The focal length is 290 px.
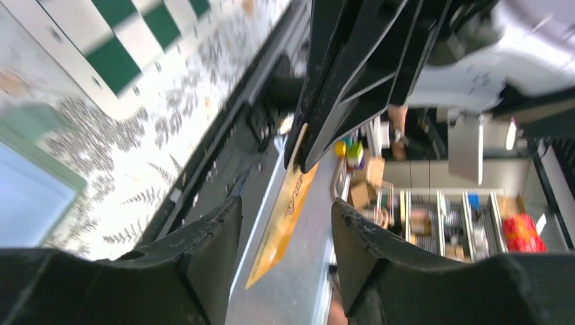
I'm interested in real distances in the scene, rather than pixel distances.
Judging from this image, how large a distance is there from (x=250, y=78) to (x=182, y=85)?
149 millimetres

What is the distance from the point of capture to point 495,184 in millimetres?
4118

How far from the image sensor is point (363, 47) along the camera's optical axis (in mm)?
128

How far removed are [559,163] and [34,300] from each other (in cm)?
540.0

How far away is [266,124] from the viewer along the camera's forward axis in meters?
0.455

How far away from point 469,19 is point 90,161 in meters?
0.317

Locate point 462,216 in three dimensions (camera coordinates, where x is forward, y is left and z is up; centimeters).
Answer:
(389.4, -234.1, -68.4)

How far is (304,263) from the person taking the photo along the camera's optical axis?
606 mm

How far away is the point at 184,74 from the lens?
308 mm

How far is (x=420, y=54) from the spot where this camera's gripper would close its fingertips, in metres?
0.107

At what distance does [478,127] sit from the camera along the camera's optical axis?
92.8cm

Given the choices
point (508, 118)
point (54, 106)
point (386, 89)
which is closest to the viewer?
point (386, 89)

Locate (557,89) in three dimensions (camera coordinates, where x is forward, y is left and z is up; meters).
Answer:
(0.344, -0.320, 0.091)

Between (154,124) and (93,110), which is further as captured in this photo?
(154,124)

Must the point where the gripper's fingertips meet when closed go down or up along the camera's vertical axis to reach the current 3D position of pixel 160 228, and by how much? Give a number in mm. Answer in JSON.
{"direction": "down", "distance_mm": 41}

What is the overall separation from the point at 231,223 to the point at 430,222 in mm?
4421

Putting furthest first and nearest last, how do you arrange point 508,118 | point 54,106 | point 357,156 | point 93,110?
point 357,156, point 508,118, point 93,110, point 54,106

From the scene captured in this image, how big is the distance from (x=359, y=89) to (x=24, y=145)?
20.2 cm

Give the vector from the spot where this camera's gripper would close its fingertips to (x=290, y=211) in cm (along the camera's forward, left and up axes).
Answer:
(1.4, -0.3, -0.7)

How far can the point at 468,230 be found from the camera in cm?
376.1

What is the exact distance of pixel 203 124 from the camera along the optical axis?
1.098 feet

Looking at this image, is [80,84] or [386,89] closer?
[386,89]

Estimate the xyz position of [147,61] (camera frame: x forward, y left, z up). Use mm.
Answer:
(265, 130, 95)

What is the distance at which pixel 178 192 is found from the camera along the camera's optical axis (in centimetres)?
29.7

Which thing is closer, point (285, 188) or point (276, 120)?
point (285, 188)

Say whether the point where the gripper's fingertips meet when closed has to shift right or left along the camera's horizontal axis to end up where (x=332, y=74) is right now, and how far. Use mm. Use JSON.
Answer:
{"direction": "right", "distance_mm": 22}

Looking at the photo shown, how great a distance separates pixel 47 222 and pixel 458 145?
1.133 metres
